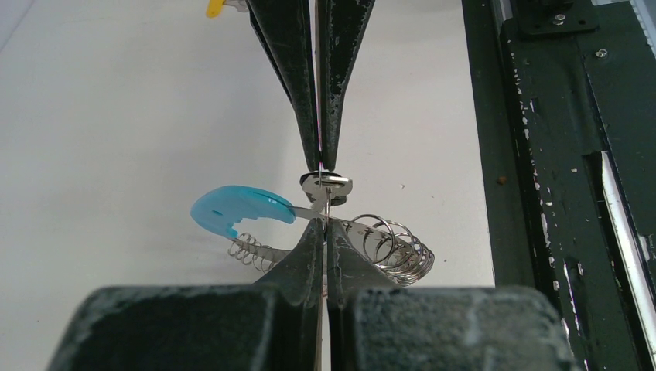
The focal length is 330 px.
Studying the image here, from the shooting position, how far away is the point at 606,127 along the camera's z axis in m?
0.287

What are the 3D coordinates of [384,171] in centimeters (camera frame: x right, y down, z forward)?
(5.1, -1.6, 31.4)

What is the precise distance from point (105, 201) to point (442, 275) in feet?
1.157

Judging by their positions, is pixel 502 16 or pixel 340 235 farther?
pixel 502 16

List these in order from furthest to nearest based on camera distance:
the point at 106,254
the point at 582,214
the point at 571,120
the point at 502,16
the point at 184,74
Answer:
the point at 184,74
the point at 502,16
the point at 106,254
the point at 571,120
the point at 582,214

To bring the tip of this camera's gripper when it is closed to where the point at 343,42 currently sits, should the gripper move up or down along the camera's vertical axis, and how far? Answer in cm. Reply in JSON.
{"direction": "up", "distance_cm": 6.5}

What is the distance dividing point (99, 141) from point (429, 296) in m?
0.478

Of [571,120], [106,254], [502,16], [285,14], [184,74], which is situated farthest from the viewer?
[184,74]

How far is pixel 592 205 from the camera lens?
264 mm

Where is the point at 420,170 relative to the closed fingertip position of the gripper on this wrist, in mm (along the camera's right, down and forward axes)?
(85, -34, 158)

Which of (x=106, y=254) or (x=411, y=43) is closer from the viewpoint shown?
(x=106, y=254)

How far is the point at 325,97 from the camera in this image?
0.406 feet

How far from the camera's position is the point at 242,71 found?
409 mm

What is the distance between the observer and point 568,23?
0.337m

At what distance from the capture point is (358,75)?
14.60 inches

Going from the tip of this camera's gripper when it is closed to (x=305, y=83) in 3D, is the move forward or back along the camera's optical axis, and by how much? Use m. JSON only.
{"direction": "back", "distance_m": 0.030}

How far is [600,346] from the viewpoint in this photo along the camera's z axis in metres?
0.224

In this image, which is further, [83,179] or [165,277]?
[83,179]

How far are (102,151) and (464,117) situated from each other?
0.410 meters

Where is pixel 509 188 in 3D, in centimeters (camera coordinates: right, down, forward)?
(15.8, 0.1, 29.3)

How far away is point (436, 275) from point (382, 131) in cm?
14.8

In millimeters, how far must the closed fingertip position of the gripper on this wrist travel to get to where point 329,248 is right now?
40

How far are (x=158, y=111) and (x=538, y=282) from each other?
0.434 m

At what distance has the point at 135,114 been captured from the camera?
1.353ft

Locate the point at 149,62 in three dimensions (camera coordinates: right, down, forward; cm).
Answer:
(-24.7, -17.2, 45.2)

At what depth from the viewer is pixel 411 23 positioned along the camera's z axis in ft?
1.286

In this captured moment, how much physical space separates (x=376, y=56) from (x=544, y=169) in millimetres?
210
